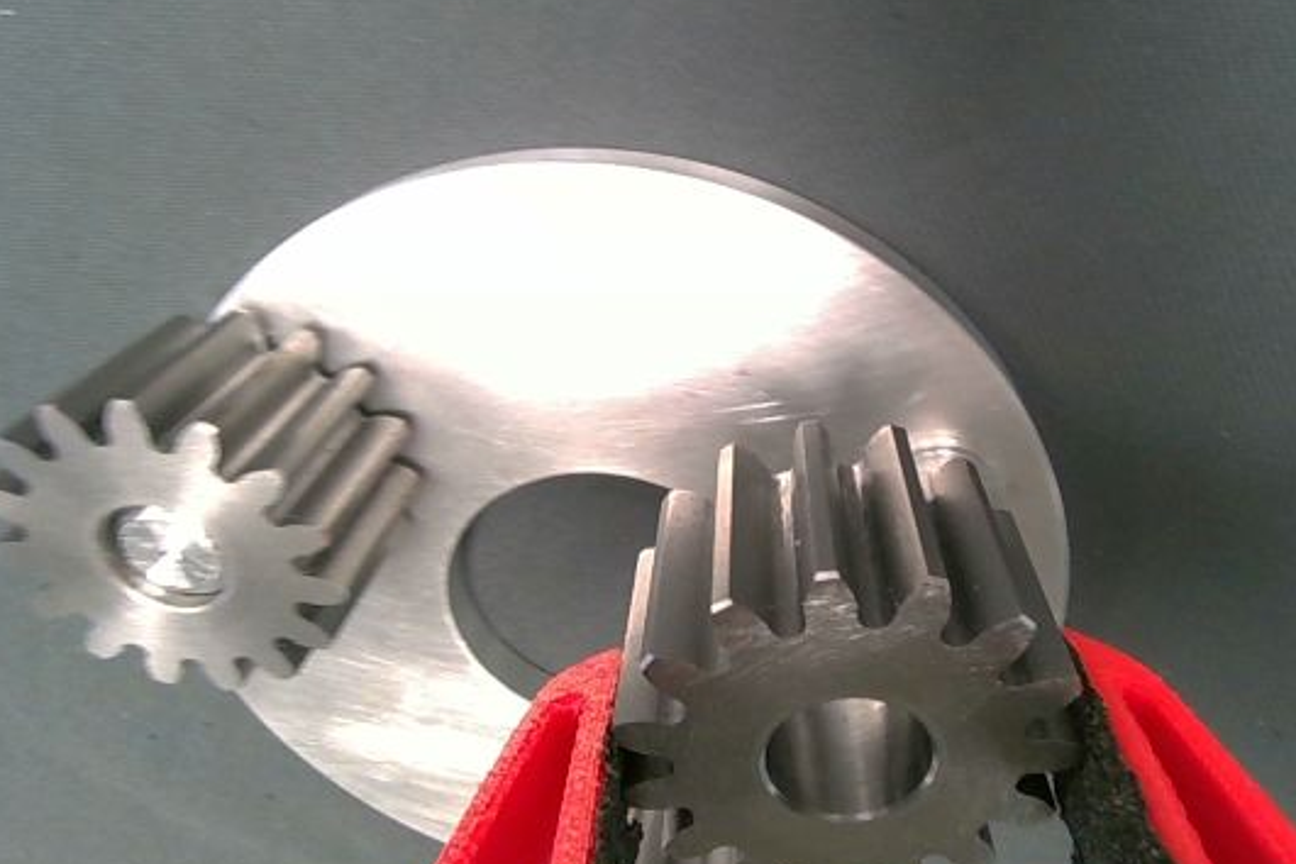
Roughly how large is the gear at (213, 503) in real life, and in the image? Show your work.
Physical size ~ 4.1 cm
Opposite edges: (116, 359), (311, 648)
Size in pixels = sqrt((311 - 116)**2 + (648 - 359)**2) = 349 px
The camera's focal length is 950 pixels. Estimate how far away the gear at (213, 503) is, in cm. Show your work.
Distance = focal length * physical size / size in pixels = 950 * 4.1 / 349 = 11.2 cm
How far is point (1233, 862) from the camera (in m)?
0.070
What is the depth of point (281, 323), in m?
0.124
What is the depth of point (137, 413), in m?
0.100
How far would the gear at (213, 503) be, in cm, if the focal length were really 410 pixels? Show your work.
Distance = focal length * physical size / size in pixels = 410 * 4.1 / 349 = 4.8 cm
